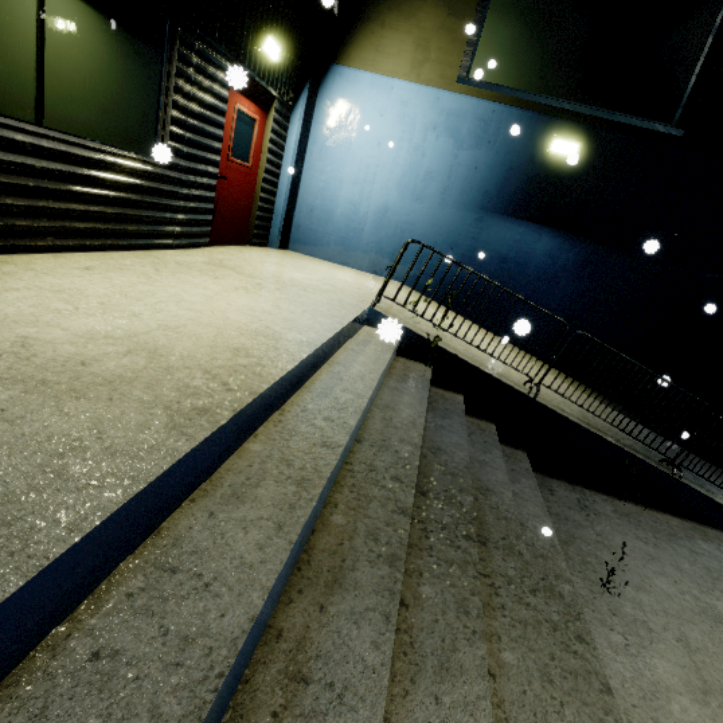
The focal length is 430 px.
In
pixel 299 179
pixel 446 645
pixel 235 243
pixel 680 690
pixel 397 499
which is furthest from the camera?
pixel 299 179

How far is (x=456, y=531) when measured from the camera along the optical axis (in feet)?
9.57

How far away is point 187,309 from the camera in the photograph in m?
3.46

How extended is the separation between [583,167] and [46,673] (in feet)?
30.2

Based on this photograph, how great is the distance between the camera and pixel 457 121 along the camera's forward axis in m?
7.88

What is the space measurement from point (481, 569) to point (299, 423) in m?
1.65

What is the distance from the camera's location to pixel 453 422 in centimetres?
467

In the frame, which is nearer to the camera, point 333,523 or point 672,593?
point 333,523

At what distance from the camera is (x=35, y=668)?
1.13m

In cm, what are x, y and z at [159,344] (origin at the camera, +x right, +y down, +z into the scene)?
(-123, -10, 265)

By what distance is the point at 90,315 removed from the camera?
2.83 m

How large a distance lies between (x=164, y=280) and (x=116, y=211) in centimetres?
118

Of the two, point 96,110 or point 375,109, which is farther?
point 375,109

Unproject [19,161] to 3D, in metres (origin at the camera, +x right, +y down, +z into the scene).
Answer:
(-2.73, -1.59, 3.50)

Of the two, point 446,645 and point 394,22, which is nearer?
point 446,645

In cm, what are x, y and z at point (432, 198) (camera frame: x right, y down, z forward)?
(138, -316, 831)

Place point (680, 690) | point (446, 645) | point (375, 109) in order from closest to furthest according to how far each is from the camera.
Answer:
point (446, 645)
point (680, 690)
point (375, 109)

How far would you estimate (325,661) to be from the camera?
160 cm

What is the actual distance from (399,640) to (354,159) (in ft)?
27.1

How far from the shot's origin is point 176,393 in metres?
2.14

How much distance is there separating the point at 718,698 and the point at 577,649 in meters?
1.24

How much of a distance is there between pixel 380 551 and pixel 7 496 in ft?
5.17

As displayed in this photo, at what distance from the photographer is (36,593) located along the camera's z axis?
3.66ft
